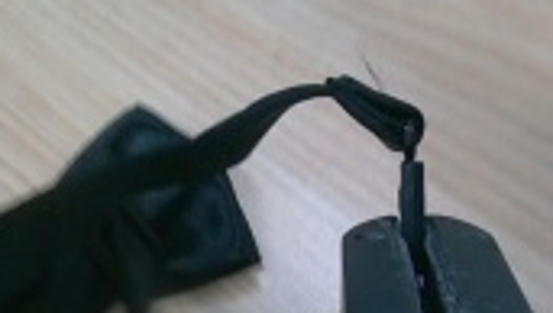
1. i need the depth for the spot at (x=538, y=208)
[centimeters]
15.0 cm from the camera.
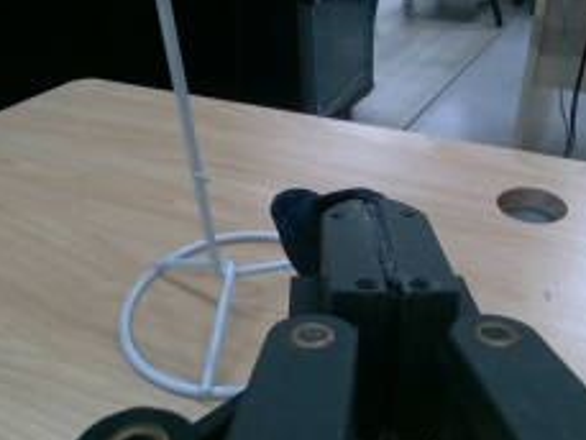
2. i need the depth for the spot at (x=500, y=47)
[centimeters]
265.2 cm from the camera.
